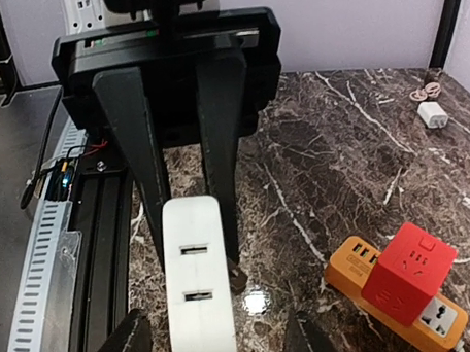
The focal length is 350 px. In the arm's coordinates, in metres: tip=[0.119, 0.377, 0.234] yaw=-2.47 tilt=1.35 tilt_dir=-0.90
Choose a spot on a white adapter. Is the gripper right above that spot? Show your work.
White adapter: at (201, 321)
Where the gripper would land: (219, 326)
Offset right in the image ≈ -0.005 m
Offset up in the image ≈ -0.005 m
Image right, in the arm's axes = (cos(yaw), sin(yaw)) = (cos(-2.47), sin(-2.47)) = (-0.783, -0.622)
Image up, in the arm's axes = (-sin(yaw), cos(yaw)) = (0.622, -0.783)
Move = offset right * image right + offset up * image up = -0.005 * (-0.783, -0.622) + (-0.005) * (0.622, -0.783) = (0.001, 0.007) m
Goal = tip + move = (0.119, 0.377) + (0.001, 0.007) = (0.120, 0.384) m
Distance to move = sqrt(0.001^2 + 0.007^2) = 0.007 m
Lined up (within 0.02 m)? 0.007 < 0.02, so yes
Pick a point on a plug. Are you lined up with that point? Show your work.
Plug: at (435, 336)
Where the gripper would land: (219, 326)
Offset right in the image ≈ 0.197 m
Offset up in the image ≈ 0.047 m (measured parallel to the ground, though from here the point appears below the landing spot)
Image right, in the arm's axes = (cos(yaw), sin(yaw)) = (cos(-2.47), sin(-2.47)) = (-0.783, -0.622)
Image up, in the arm's axes = (-sin(yaw), cos(yaw)) = (0.622, -0.783)
Move = offset right * image right + offset up * image up = 0.197 * (-0.783, -0.622) + 0.047 * (0.622, -0.783) = (-0.125, -0.159) m
Goal = tip + move = (0.119, 0.377) + (-0.125, -0.159) = (-0.006, 0.218) m
Distance to move = sqrt((-0.125)^2 + (-0.159)^2) = 0.202 m
Lined up (within 0.02 m)? 0.202 >= 0.02, so no
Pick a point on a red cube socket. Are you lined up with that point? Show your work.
Red cube socket: at (409, 272)
Where the gripper would land: (219, 326)
Offset right in the image ≈ 0.152 m
Offset up in the image ≈ 0.086 m
Image right, in the arm's axes = (cos(yaw), sin(yaw)) = (cos(-2.47), sin(-2.47)) = (-0.783, -0.622)
Image up, in the arm's axes = (-sin(yaw), cos(yaw)) = (0.622, -0.783)
Move = offset right * image right + offset up * image up = 0.152 * (-0.783, -0.622) + 0.086 * (0.622, -0.783) = (-0.066, -0.162) m
Goal = tip + move = (0.119, 0.377) + (-0.066, -0.162) = (0.053, 0.215) m
Distance to move = sqrt((-0.066)^2 + (-0.162)^2) = 0.175 m
Lined up (within 0.02 m)? 0.175 >= 0.02, so no
